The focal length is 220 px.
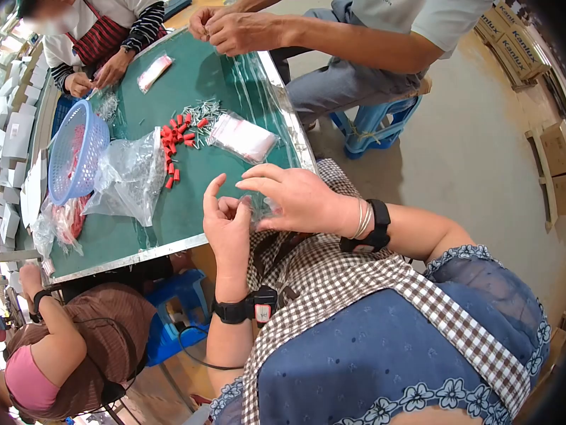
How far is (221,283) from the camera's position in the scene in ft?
0.959

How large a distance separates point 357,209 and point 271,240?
315 millimetres

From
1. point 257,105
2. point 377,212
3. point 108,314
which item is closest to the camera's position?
point 377,212

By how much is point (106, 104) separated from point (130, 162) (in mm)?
314

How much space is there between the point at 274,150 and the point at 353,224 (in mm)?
186

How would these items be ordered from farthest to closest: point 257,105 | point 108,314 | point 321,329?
point 108,314
point 257,105
point 321,329

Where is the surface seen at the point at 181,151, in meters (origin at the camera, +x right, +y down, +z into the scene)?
(-0.203, -0.124, 0.391)

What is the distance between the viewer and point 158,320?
27.19 inches

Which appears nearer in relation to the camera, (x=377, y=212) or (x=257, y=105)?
(x=377, y=212)

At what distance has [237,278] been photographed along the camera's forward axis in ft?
0.954

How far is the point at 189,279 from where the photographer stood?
968 millimetres

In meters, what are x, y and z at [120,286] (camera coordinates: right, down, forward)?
(-0.560, 0.262, 0.568)

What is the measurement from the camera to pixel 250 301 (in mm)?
312

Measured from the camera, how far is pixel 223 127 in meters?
0.363

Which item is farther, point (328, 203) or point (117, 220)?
point (117, 220)

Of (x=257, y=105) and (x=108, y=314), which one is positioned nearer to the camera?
(x=257, y=105)

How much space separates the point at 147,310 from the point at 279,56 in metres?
1.029

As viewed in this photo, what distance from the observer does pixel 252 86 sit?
376 mm

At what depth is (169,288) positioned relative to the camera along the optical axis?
2.753ft

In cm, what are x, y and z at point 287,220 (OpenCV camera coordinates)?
(0.6, 1.1, 29.6)

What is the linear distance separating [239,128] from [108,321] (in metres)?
0.698

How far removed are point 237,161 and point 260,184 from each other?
0.127 metres

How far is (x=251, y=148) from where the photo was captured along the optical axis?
35.1cm
